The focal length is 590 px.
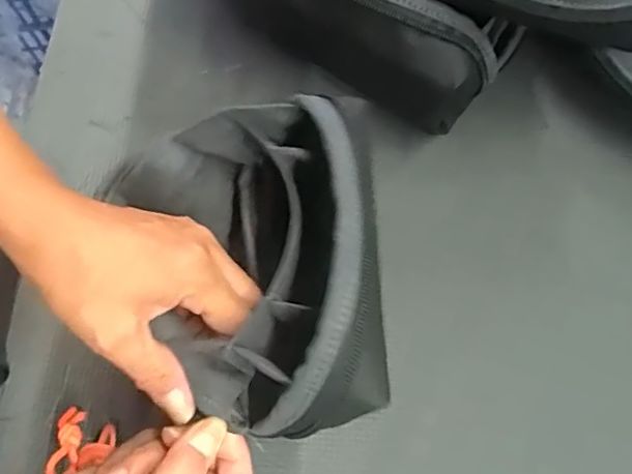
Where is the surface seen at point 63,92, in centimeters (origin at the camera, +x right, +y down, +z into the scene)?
(-18.9, -10.8, 44.2)

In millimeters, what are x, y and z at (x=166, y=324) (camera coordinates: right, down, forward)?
(-69, 40, 270)

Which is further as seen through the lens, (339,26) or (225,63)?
(225,63)

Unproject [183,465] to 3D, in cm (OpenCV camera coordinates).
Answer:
(-5.7, 9.8, 25.3)

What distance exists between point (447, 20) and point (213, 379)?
224 millimetres

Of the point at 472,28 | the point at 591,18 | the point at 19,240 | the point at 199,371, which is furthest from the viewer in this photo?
the point at 472,28

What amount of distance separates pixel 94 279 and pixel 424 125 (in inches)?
9.58

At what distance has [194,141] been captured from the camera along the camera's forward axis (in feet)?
1.047

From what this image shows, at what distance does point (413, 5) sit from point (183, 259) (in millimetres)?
188

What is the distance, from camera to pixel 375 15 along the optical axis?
0.324 metres

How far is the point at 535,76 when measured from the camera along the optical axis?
423mm

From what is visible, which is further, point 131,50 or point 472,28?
point 131,50

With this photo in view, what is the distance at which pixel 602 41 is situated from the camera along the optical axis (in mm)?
322

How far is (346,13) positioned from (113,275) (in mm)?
197

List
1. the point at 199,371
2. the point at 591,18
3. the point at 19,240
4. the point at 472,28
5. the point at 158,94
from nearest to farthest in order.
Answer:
the point at 19,240 < the point at 199,371 < the point at 591,18 < the point at 472,28 < the point at 158,94

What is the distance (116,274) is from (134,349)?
33mm

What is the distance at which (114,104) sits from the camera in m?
0.439

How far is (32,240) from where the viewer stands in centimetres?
23.8

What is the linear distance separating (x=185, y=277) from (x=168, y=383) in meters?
0.051

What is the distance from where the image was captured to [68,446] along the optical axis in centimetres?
30.5

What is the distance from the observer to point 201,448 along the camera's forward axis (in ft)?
0.853

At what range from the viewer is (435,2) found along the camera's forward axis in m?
0.319

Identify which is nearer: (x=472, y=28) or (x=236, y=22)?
(x=472, y=28)
